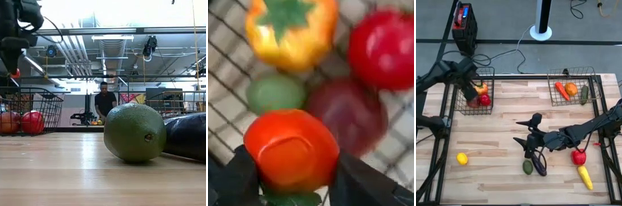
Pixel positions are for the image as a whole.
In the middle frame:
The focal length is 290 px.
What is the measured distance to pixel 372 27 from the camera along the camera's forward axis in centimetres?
22.1

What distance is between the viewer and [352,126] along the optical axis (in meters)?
0.23

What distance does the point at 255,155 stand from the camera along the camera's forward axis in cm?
9.0

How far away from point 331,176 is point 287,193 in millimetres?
15

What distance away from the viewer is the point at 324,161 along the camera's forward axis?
0.301 feet

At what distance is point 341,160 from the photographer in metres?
0.09

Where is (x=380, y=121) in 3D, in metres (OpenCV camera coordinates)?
(0.053, 0.015, 0.237)

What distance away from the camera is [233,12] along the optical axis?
291mm

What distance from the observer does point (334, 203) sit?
9.2 centimetres

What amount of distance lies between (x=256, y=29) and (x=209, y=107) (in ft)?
0.39

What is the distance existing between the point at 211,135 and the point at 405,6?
229 mm

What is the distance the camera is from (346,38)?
0.28 m

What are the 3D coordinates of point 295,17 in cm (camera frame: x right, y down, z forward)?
(-1.2, -6.4, 22.0)

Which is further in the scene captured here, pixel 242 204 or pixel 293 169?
pixel 293 169

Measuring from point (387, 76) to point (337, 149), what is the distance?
138mm

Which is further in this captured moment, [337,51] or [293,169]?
[337,51]

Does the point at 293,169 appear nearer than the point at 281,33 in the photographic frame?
Yes
